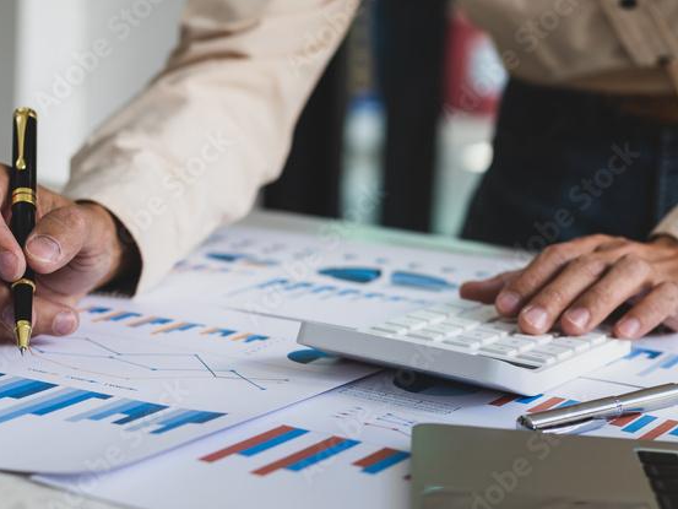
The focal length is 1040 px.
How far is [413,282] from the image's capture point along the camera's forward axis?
1.06 metres

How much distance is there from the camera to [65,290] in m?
0.90

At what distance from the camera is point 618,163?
1.34 m

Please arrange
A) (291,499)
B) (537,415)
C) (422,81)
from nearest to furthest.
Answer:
(291,499)
(537,415)
(422,81)

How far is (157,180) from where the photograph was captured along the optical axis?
40.7 inches

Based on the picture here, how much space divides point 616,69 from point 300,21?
1.29ft

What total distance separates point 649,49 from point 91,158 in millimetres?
653

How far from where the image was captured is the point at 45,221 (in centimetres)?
86

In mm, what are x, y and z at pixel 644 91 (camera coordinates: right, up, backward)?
(382, 205, -1279)

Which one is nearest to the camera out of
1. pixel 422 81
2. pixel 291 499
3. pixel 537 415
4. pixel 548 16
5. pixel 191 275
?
pixel 291 499

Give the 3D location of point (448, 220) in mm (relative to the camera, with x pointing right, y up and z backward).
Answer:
(350, 110, -3318)

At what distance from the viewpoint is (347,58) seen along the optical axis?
3048 mm

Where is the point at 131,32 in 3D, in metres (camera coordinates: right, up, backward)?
(-0.59, 0.63, -3.02)

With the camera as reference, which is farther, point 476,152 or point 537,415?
point 476,152

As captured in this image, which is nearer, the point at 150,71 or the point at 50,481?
the point at 50,481

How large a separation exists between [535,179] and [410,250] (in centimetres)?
29

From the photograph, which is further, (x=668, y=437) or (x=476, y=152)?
(x=476, y=152)

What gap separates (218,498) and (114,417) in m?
0.13

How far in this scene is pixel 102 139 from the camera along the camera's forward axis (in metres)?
1.09

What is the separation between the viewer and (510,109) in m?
1.47

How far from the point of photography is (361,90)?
3.12 metres

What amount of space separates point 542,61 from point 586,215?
22 centimetres

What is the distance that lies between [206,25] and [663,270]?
0.60 m
